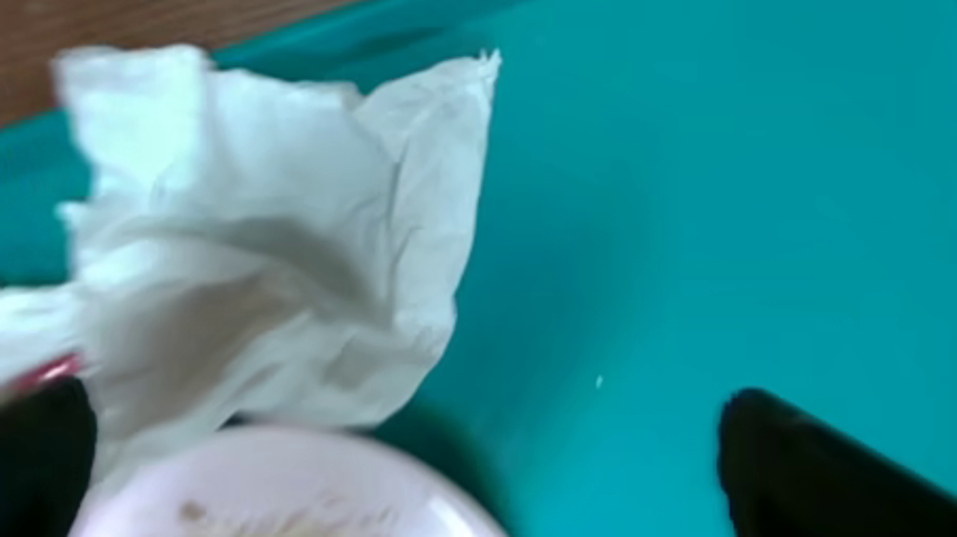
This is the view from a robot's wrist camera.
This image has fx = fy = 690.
Lateral shift needed to align the end effector with the white napkin seen at [270, 230] (millimeters)?

45 mm left.

How far forward must the end effector still travel before its fingertips draw level with the white napkin seen at [270, 230] (millimeters)?

Approx. 120 mm.

